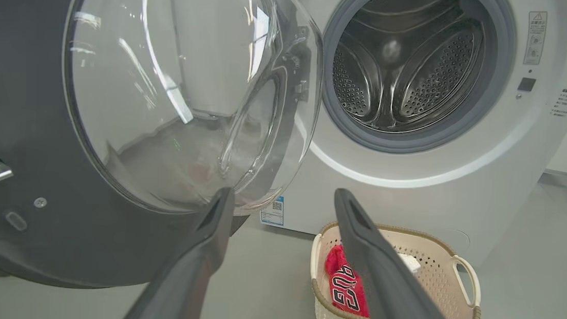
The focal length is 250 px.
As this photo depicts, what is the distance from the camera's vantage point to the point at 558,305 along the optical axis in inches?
20.72

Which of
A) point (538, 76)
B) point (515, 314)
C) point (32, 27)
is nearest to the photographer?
point (32, 27)

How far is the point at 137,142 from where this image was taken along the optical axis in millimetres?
202

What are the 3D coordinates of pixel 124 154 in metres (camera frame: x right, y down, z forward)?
(-0.124, -0.003, 0.198)

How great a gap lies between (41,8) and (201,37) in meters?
0.106

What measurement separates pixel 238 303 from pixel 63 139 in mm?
490

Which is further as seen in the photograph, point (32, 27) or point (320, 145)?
point (320, 145)

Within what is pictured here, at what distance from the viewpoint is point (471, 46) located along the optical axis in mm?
416

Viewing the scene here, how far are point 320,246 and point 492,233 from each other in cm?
37.1

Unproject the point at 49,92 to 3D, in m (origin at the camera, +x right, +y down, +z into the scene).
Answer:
(-0.141, -0.040, 0.150)

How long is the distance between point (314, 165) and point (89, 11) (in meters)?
0.465

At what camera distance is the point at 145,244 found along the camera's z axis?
0.808ft

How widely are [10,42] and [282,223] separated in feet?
2.050

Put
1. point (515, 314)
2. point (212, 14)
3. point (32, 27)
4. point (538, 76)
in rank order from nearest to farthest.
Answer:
point (32, 27), point (212, 14), point (538, 76), point (515, 314)

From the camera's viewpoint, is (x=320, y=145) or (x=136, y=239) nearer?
(x=136, y=239)

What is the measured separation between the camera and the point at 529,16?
0.343 metres

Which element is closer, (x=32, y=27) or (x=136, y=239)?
(x=32, y=27)

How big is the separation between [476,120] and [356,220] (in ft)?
1.586

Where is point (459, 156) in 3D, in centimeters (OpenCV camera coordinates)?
(34.0, -0.4, 47.8)

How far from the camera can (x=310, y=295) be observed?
55.1 cm

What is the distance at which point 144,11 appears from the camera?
177 millimetres

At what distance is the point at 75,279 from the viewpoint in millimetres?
194

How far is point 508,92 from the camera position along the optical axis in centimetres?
40.4
